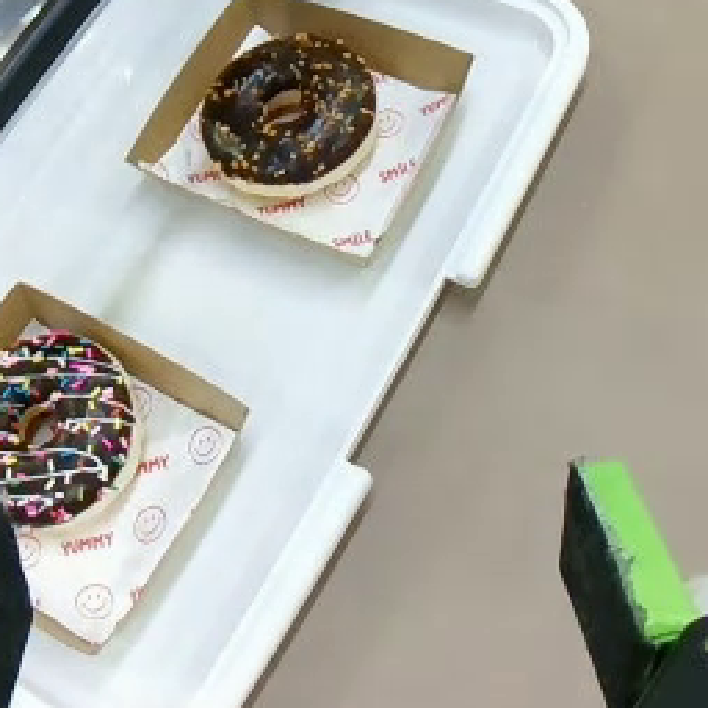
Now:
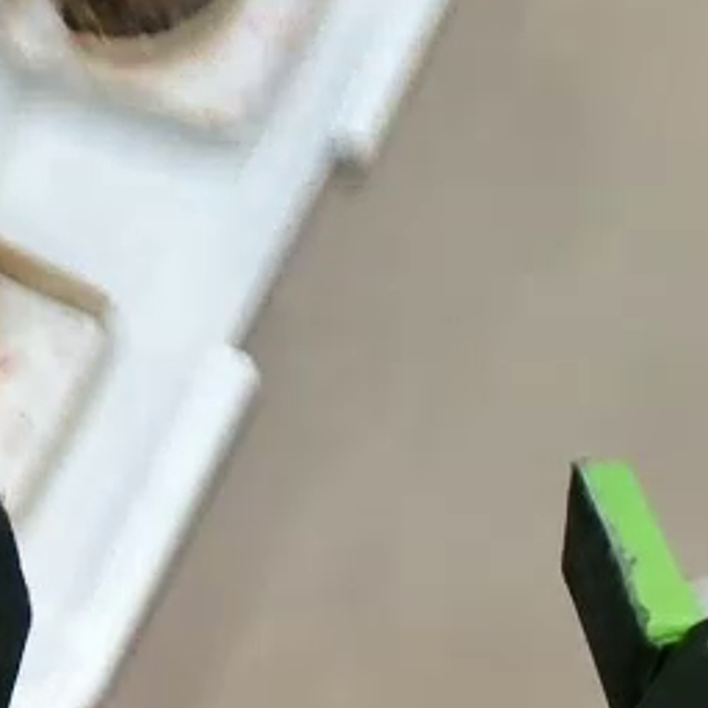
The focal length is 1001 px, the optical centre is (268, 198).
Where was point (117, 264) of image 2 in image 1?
[252, 380]
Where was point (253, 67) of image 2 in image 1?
[381, 213]
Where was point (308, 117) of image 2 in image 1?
[428, 251]
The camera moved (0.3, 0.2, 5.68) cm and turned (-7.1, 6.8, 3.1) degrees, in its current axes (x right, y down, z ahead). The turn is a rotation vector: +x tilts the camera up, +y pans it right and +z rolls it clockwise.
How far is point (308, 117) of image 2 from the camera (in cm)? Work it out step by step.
Match in image 1: (428, 251)
Lens distortion: small
Corrected for the turn = (428, 251) rotated by (7.1, -6.8, -3.1) degrees = (307, 121)
Parallax in y = 121 - 117 = 4 px, too small to triangulate
Depth by eye ≈ 42.5 cm
